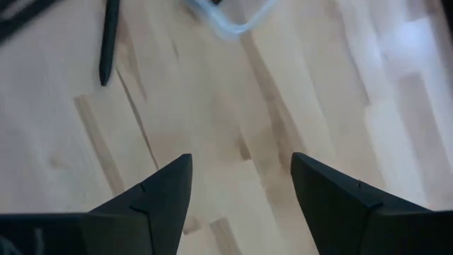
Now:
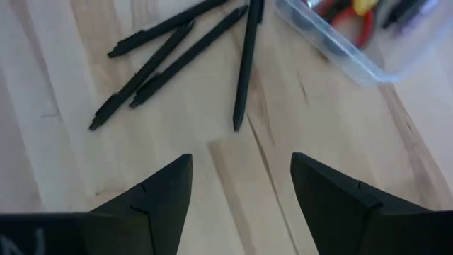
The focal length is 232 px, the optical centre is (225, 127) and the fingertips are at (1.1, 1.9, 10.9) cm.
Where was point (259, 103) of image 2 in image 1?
[129, 55]
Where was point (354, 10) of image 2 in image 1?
out of view
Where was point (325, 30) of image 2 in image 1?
out of view
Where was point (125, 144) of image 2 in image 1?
out of view
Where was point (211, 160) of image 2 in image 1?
[78, 117]
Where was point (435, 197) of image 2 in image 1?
[289, 141]
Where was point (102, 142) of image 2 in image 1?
out of view
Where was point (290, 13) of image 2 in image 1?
out of view
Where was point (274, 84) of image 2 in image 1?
[144, 38]
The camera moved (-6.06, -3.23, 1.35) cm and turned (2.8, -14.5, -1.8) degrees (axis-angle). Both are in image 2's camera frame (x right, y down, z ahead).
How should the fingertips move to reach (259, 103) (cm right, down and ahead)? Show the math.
Same point in image 1: (129, 55)
Lens distortion: small
Without the rotation = (129, 55) rotated by (-2.8, 14.5, 1.8) degrees = (195, 70)
Parallax in x = 195 - 259 = -64 px
Pixels from centre = 195 - 225 = -30 px
Depth = (focal length × move right - pixels from centre × move ahead) / parallax = (232 × (-6.06) - (-30) × 1.35) / (-64) = (-1405.92 - (-40.5)) / (-64) = -1365.42 / (-64) = 21.3 cm
Right of the camera = (x - centre x) × depth / focal length = (259 - 225) × 21.3 / 232 = 3.1 cm
Down from the camera = (y - centre y) × depth / focal length = (103 - 127) × 21.3 / 232 = -2.2 cm
Offset = (right, down, depth) - fingertips = (3.1, -2.2, 21.3) - (1.1, 1.9, 10.9) = (2.0, -4.1, 10.4) cm
Between the fingers? no
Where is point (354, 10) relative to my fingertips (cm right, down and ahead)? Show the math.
Same point in image 1: out of view, so can't triangulate
Depth by eye ≈ 19.3 cm
Right of the camera ≈ 10.9 cm
Down from the camera ≈ -9.9 cm
Offset = (right, down, depth) - fingertips = (10.9, -9.9, 19.3) - (1.1, 1.9, 10.9) = (9.8, -11.8, 8.4) cm
Between the fingers? no
